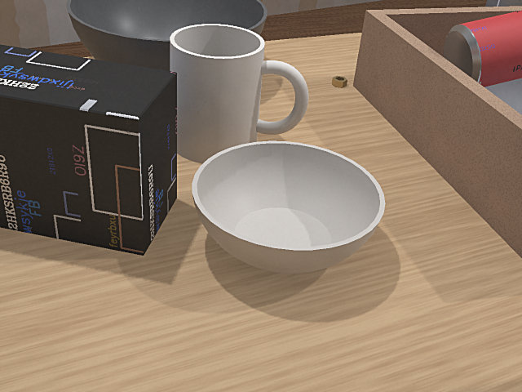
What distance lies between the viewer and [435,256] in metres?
0.400

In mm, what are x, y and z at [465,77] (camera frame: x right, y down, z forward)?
(150, -87, 456)

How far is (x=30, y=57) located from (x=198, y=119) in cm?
12.3

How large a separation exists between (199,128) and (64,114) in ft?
0.447

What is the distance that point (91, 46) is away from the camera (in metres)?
0.523

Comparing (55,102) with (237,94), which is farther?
(237,94)

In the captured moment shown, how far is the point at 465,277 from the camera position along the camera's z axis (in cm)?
38.5

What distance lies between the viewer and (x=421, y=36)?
589 millimetres

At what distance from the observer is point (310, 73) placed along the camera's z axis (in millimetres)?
631

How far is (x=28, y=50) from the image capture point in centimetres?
38.8

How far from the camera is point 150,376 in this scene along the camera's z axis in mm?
305

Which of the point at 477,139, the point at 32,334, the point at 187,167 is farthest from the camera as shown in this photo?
the point at 187,167

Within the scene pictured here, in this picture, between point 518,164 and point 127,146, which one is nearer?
point 127,146

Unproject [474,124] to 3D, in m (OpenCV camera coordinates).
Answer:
(0.150, -0.050, 0.437)

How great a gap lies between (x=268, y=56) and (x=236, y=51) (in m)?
0.178

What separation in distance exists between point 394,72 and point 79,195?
0.299 meters

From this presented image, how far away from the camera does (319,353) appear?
1.068 ft
